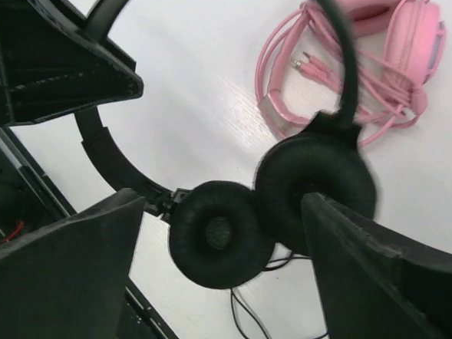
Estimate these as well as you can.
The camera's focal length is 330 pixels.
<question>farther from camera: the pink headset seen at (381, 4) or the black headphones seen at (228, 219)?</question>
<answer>The pink headset.</answer>
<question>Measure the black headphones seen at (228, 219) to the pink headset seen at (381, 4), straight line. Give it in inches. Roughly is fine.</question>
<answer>Around 12 in.</answer>
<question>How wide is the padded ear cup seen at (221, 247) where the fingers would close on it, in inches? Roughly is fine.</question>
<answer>Around 2 in.</answer>
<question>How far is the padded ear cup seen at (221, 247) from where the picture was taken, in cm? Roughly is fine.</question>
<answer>Around 20 cm.</answer>
